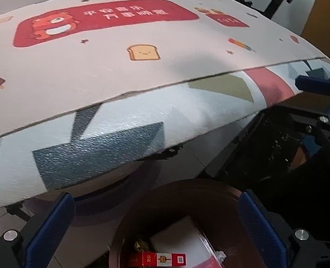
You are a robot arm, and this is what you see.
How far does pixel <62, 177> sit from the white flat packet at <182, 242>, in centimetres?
31.6 centimetres

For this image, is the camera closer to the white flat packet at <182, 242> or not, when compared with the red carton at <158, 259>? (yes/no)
no

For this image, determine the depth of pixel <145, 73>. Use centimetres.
22.8 centimetres

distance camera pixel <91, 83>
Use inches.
8.1 inches

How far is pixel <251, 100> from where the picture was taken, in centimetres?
24.2 centimetres

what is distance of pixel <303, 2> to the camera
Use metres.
0.924 metres

